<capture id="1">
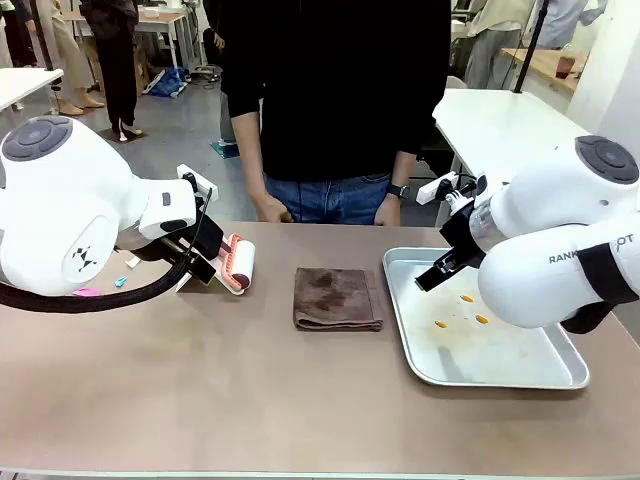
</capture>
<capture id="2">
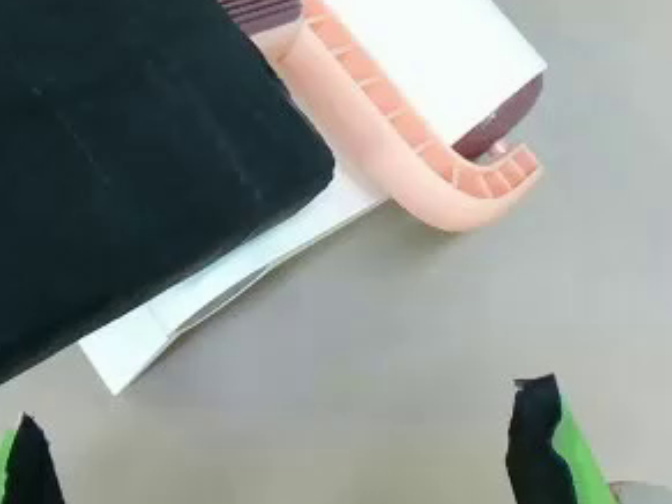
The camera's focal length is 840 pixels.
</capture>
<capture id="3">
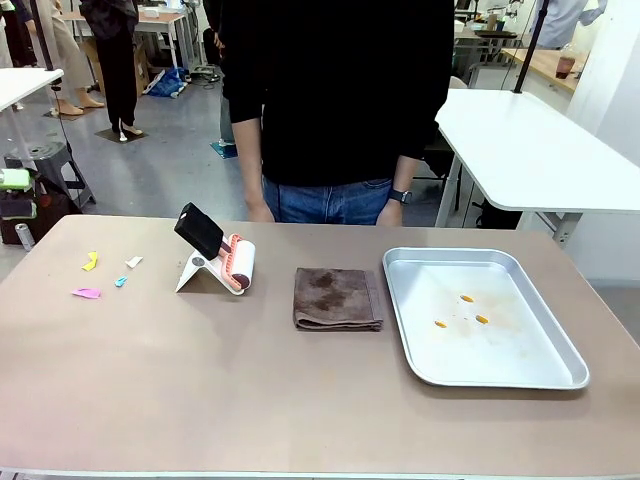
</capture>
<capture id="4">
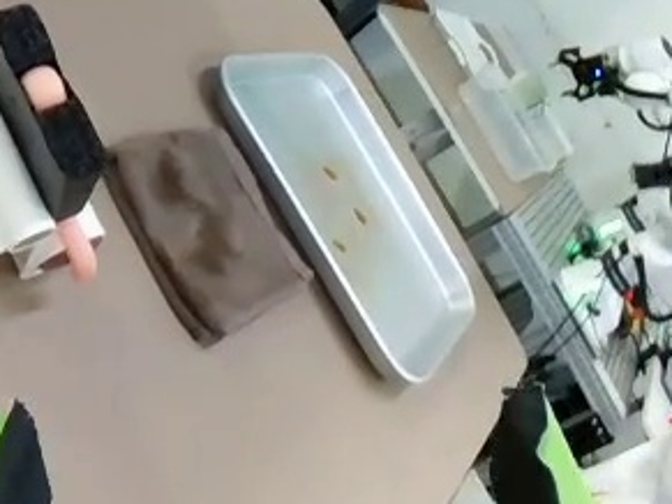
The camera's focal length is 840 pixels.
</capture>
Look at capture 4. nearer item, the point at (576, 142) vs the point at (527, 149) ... point at (527, 149)
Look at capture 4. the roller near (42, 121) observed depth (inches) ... 12.8
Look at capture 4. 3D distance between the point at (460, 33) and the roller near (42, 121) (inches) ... 89.8
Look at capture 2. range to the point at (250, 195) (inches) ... 5.1
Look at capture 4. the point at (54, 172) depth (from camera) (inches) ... 13.2
